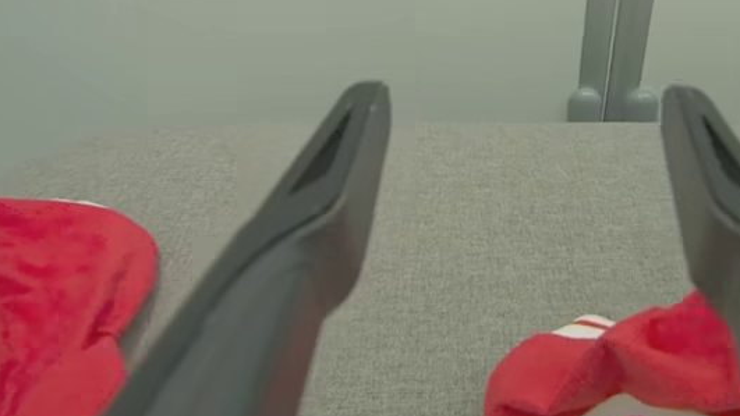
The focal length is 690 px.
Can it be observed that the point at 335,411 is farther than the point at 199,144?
No

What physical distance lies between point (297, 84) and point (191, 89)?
118 mm

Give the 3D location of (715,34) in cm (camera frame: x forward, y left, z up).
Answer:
(67.6, -37.6, 18.5)

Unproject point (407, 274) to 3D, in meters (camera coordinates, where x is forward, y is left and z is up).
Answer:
(0.337, -0.018, -0.031)

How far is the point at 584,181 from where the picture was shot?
0.386 metres

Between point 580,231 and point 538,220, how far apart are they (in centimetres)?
2.3

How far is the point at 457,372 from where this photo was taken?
29.1cm

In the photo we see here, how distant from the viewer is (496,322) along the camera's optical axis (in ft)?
1.009

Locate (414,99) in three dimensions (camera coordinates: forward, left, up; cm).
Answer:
(77.3, -4.9, 12.3)

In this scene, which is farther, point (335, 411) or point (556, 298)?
point (556, 298)

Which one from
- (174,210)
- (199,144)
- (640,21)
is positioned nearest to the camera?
(174,210)

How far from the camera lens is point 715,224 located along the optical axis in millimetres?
76

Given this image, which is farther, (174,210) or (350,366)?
(174,210)

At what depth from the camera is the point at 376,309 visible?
1.056 feet

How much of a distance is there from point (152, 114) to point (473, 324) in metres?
0.613

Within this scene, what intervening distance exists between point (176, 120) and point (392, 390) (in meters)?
0.610

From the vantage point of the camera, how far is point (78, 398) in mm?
265

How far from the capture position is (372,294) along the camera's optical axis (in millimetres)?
329

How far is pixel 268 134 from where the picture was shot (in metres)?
0.474

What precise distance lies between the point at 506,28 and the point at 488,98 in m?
0.088

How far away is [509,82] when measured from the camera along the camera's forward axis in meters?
0.746

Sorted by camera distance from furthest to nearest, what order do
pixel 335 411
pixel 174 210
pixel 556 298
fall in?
pixel 174 210 > pixel 556 298 > pixel 335 411

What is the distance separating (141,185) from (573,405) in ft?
0.952
